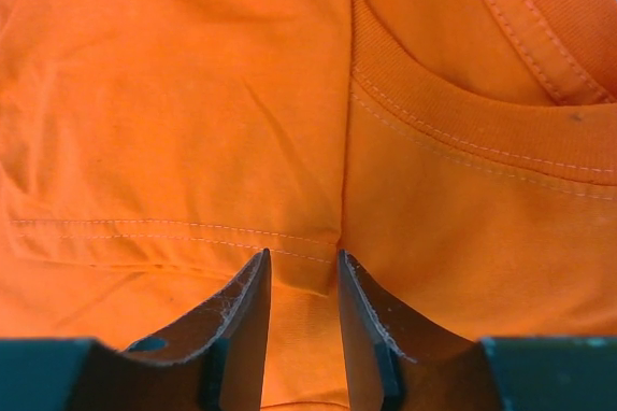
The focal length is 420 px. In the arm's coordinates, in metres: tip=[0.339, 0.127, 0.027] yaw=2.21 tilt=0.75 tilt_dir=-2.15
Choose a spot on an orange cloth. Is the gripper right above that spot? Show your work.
Orange cloth: at (163, 132)
Spot straight below the gripper: (311, 255)
Offset right in the image ≈ -0.059 m
Offset up in the image ≈ 0.046 m
Image right, in the arm's axes = (cos(yaw), sin(yaw)) = (cos(2.21), sin(2.21)) = (-0.597, 0.803)
Image up, in the arm's axes = (-sin(yaw), cos(yaw)) = (-0.803, -0.597)
Move = offset right × image right + offset up × image up = -0.059 × (-0.597, 0.803) + 0.046 × (-0.803, -0.597) = (-0.002, -0.075) m
New position = tip + move = (0.339, 0.127) + (-0.002, -0.075) = (0.337, 0.052) m
Distance to move = √((-0.002)² + (-0.075)²) = 0.075 m
Lined up (within 0.02 m)? 0.075 ≥ 0.02, so no
